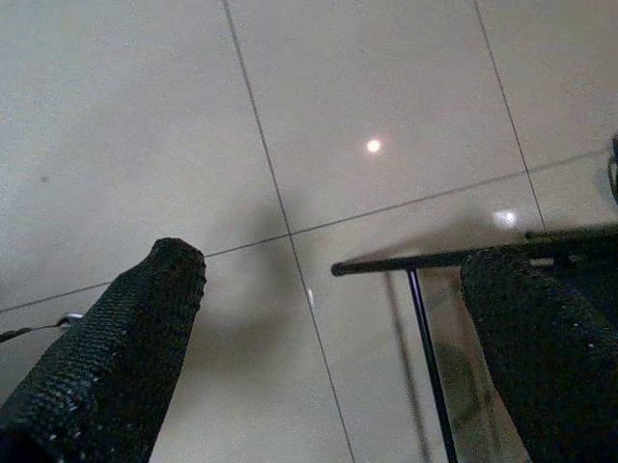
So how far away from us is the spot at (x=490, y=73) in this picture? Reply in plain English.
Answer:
The camera is separated from the spot at (x=490, y=73) by 32.8 in.
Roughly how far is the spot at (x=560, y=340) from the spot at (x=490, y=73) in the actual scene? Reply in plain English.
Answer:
The direct distance between the spot at (x=560, y=340) and the spot at (x=490, y=73) works out to 35.7 in.
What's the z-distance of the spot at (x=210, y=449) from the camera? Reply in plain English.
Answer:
The distance from the camera to the spot at (x=210, y=449) is 23.8 in.
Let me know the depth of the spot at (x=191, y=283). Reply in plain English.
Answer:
The spot at (x=191, y=283) has a depth from the camera of 3.6 in.
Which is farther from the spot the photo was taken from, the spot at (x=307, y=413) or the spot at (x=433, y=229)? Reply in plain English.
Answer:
As for the spot at (x=307, y=413) and the spot at (x=433, y=229), the farther away is the spot at (x=433, y=229).
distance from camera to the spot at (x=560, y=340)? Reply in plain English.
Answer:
The scene depth at the spot at (x=560, y=340) is 2.8 in.
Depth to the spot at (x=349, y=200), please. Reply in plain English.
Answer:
The spot at (x=349, y=200) has a depth from the camera of 28.0 in.
